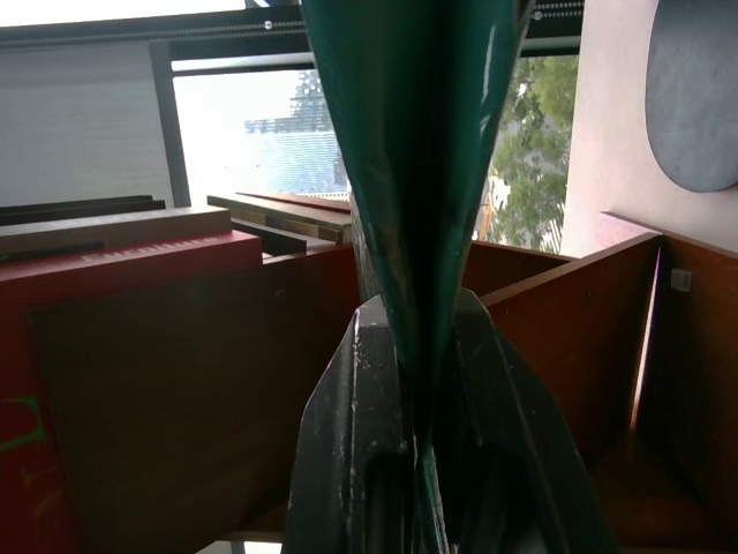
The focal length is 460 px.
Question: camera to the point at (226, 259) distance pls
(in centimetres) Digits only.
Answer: 25.1

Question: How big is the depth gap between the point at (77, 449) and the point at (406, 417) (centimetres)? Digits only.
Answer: 16.4

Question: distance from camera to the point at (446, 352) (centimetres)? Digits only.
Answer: 6.8

